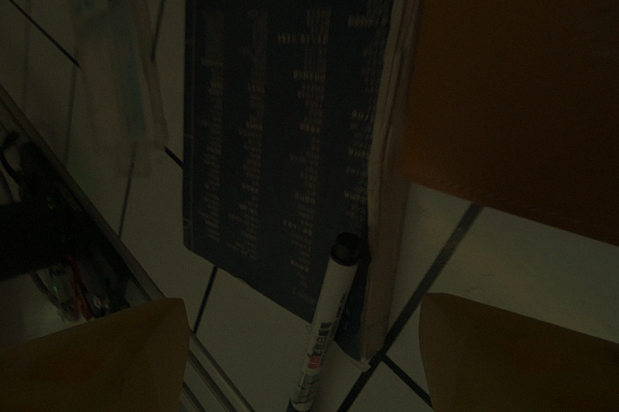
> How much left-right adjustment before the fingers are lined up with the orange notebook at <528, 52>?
0.060 m to the right.
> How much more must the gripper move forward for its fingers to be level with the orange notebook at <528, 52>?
0.044 m.
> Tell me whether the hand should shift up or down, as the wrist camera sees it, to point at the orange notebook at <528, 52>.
Up.
